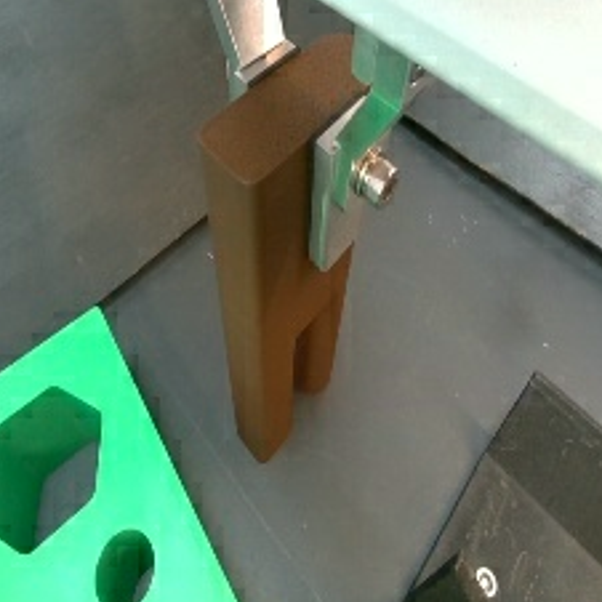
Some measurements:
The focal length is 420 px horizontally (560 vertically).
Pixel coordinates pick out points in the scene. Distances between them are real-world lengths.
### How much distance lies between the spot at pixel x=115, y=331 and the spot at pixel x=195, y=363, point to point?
about 55 mm

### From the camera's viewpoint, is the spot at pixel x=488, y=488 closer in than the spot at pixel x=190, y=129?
yes

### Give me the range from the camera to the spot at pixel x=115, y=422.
about 178 mm

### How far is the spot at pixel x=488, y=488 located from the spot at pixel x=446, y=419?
about 34 mm

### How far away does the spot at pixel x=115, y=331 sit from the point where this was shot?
about 256 mm

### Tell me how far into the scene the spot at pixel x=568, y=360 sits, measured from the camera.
about 260 mm

